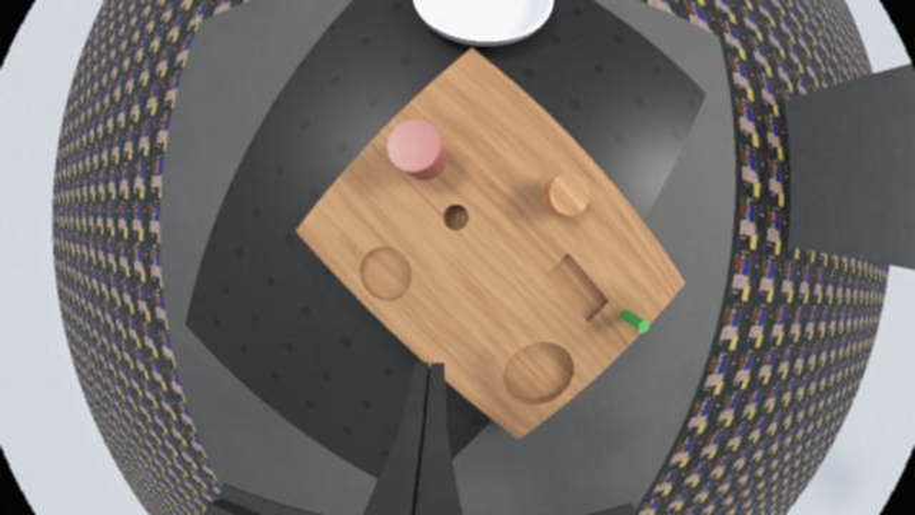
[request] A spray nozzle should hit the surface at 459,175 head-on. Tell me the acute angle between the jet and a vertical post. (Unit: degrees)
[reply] 0°
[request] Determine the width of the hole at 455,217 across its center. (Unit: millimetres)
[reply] 16 mm
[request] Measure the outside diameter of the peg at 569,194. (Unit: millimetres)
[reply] 23 mm
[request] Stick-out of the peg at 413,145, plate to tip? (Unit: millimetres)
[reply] 35 mm
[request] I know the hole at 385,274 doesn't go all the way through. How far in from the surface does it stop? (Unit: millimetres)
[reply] 6 mm
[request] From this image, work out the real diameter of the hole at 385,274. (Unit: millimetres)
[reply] 34 mm
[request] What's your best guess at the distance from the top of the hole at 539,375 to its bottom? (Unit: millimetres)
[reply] 9 mm
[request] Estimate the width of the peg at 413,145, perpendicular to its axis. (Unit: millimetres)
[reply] 27 mm
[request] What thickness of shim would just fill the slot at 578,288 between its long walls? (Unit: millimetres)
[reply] 19 mm
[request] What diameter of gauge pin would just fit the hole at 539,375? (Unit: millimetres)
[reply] 49 mm
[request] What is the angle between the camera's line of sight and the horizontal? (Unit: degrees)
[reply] 82°
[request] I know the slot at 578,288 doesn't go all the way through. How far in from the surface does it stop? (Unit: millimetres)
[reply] 6 mm
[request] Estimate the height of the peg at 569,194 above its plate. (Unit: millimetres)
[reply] 21 mm
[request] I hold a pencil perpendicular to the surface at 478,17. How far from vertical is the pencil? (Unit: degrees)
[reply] 0°
